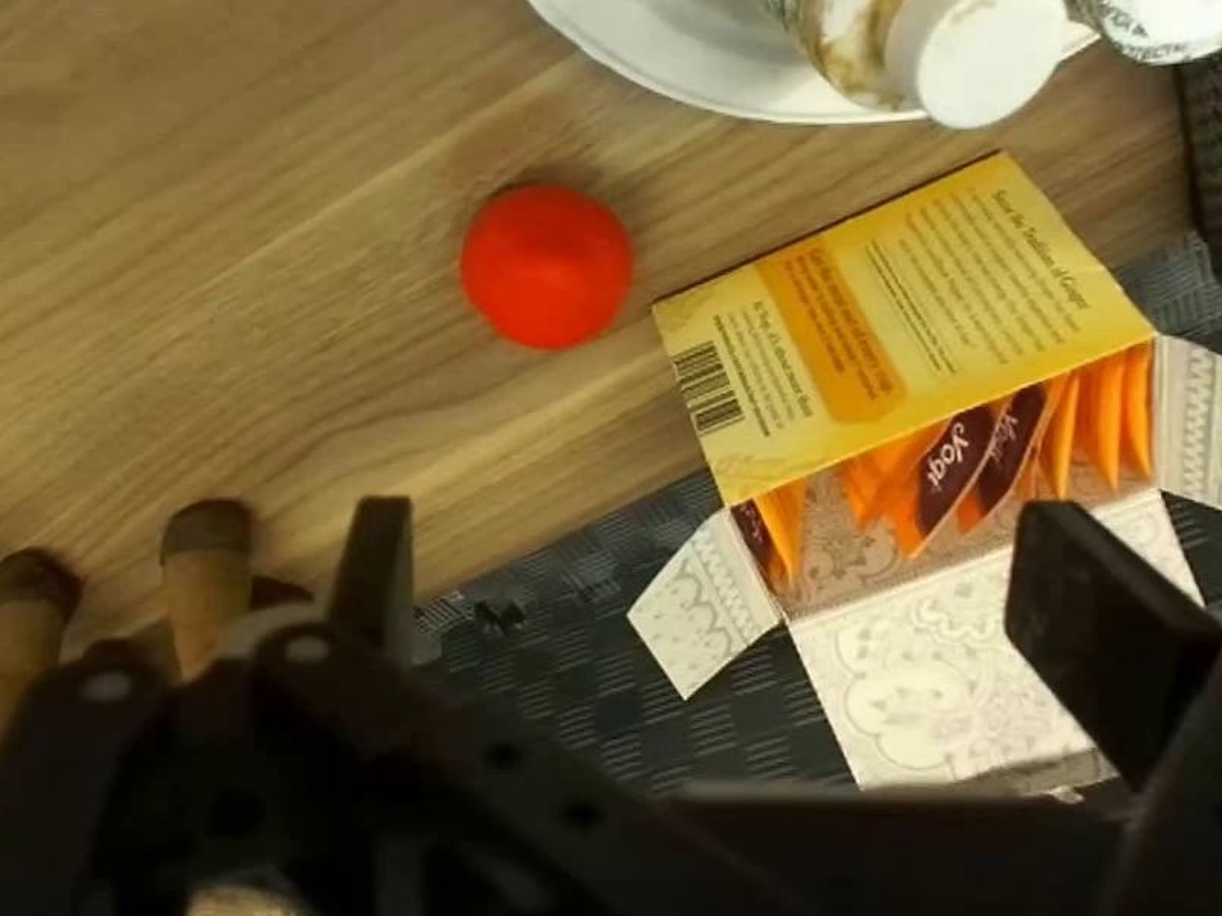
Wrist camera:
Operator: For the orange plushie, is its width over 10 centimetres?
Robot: No.
